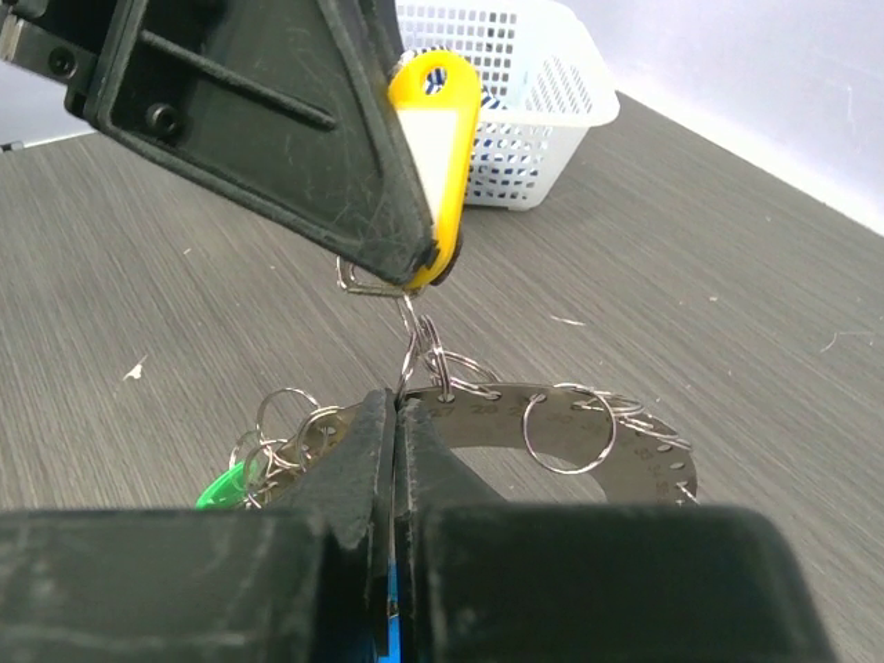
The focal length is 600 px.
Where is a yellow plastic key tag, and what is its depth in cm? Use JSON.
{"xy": [441, 113], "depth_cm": 12.1}
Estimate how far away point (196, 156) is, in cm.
13.9
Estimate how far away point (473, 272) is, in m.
0.459
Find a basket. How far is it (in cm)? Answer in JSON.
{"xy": [522, 40], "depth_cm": 60.8}
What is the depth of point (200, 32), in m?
0.135
